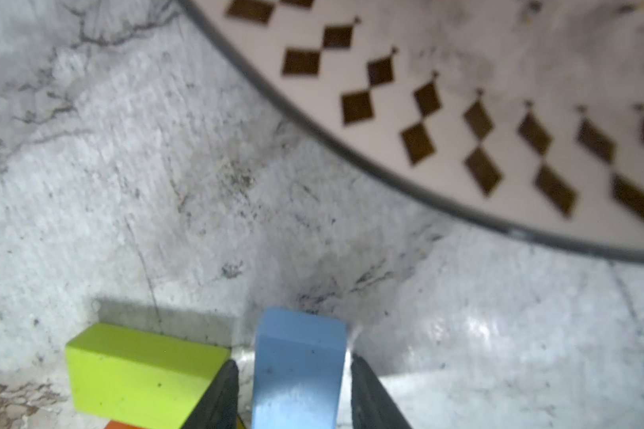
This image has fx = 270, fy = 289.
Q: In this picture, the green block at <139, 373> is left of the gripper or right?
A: left
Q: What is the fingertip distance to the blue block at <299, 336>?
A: 2.4 cm
